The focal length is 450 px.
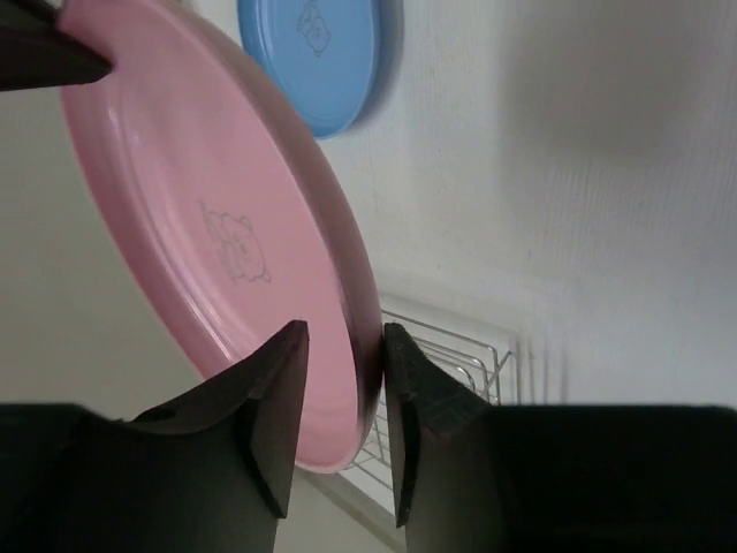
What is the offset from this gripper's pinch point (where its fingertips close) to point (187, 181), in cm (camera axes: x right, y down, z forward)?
(-7.4, -6.3, 5.9)

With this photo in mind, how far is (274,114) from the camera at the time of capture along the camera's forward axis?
0.360 ft

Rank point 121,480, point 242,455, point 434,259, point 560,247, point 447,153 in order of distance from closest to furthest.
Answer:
point 121,480 < point 242,455 < point 560,247 < point 447,153 < point 434,259

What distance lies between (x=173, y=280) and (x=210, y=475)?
0.639ft

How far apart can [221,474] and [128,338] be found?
0.665 meters

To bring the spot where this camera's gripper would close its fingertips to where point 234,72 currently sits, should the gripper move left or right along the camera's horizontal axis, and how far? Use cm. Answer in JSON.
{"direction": "left", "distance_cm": 2.5}

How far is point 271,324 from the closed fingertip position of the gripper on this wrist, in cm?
7.8

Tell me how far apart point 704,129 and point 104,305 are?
679mm

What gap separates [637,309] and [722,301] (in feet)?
0.169

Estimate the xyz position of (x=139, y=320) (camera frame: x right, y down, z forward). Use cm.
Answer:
(-32.7, 5.9, 66.8)

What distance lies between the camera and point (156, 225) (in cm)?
23.6

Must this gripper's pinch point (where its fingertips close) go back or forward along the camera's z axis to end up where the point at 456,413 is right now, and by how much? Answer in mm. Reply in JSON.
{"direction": "back", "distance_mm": 72}

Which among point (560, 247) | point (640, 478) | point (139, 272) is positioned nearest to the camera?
point (640, 478)

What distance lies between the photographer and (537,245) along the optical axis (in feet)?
1.200

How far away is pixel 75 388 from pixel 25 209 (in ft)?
0.826

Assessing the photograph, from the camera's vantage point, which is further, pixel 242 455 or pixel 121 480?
pixel 242 455

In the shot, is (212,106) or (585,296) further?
(585,296)

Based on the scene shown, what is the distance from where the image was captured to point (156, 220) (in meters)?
0.235

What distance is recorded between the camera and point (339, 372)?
172mm

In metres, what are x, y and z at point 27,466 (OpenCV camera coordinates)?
(-0.030, 0.017, 0.040)

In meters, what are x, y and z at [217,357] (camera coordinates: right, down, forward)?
(-0.080, 0.043, 0.253)

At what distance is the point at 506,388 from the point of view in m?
0.460

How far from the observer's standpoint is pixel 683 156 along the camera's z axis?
0.269 m

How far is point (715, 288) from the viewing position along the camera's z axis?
28.6 cm

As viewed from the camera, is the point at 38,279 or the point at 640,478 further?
the point at 38,279

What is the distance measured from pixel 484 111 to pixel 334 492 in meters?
0.779

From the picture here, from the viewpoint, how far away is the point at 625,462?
0.031 metres
